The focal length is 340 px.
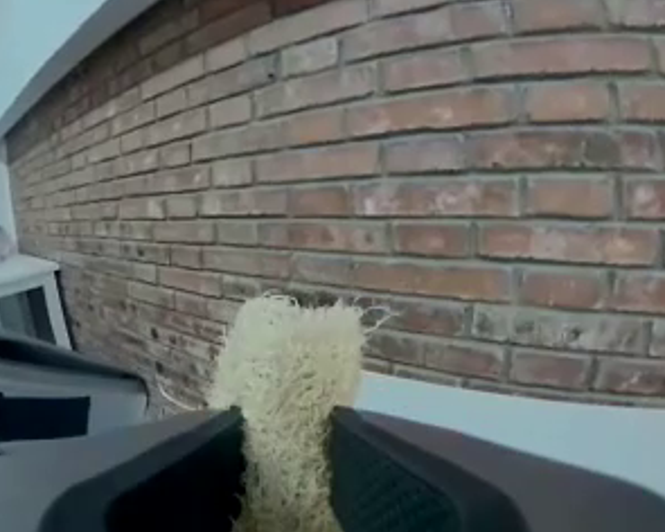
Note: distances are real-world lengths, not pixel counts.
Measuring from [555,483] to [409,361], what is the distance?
49.8cm

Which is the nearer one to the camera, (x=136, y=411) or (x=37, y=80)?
(x=136, y=411)

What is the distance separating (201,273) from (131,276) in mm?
330

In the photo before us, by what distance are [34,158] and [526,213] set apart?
1.82m

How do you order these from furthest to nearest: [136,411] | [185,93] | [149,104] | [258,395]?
[149,104] > [185,93] > [136,411] > [258,395]

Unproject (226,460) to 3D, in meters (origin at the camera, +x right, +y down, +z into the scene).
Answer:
(-0.032, 0.062, 0.096)

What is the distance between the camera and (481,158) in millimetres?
429

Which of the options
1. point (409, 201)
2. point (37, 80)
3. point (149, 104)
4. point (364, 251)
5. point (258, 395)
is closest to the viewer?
point (258, 395)

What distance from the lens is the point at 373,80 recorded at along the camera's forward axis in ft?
1.53

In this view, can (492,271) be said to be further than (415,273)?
No

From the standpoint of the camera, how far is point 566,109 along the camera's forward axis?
0.37 metres

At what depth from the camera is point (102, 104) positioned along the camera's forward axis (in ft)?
2.65

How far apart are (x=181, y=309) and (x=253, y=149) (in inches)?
17.93

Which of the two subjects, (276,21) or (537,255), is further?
(276,21)

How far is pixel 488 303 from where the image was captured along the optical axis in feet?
1.53

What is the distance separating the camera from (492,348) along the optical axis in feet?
1.56

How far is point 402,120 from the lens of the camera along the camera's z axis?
46.3 cm

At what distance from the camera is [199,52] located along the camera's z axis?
60.1cm

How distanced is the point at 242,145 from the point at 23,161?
1.55 metres

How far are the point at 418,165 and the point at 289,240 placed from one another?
10.08 inches

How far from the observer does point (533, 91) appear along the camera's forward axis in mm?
379

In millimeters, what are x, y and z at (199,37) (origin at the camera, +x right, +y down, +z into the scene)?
(-270, -484, 592)

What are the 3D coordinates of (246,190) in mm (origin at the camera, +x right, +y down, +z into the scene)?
(-161, -144, 621)
